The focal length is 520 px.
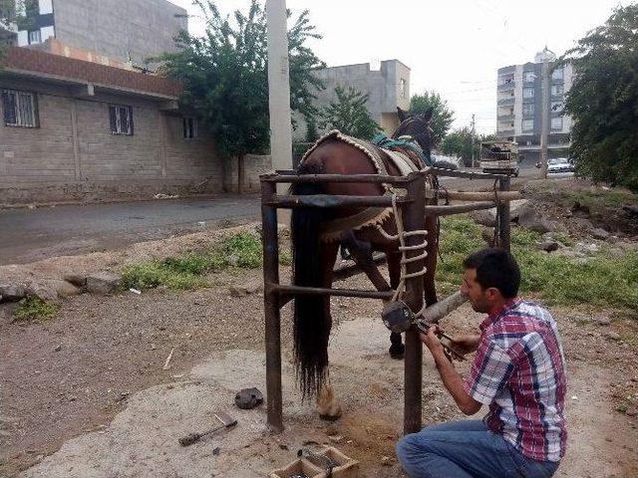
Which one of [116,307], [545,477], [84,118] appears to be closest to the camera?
[545,477]

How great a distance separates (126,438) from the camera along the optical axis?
289 cm

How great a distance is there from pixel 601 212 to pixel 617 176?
1.03 metres

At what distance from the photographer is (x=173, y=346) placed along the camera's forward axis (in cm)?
434

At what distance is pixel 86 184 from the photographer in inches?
628

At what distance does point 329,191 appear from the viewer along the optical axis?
309 cm

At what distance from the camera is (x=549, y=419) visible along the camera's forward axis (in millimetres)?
1934

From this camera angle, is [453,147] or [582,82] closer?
[582,82]

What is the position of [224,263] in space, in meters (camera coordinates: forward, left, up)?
(6.92, 1.25, -0.32)

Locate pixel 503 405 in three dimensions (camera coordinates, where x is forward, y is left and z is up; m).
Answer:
(1.99, -0.71, -0.64)

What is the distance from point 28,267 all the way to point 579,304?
238 inches

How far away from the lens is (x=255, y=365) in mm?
3922

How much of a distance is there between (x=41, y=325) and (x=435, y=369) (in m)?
3.51

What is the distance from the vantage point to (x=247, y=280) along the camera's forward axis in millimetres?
6359

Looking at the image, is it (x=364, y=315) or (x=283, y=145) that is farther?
(x=283, y=145)

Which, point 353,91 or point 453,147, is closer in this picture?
point 353,91

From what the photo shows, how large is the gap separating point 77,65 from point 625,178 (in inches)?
595

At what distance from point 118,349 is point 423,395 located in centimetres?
248

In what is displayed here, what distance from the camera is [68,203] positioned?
14969 millimetres

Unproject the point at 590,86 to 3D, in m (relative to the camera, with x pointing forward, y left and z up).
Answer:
(13.33, -6.95, 3.92)

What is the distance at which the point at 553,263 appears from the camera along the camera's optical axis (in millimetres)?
7148

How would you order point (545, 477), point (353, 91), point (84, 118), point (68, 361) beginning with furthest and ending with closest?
point (353, 91), point (84, 118), point (68, 361), point (545, 477)

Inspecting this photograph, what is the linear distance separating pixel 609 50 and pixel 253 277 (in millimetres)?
11786
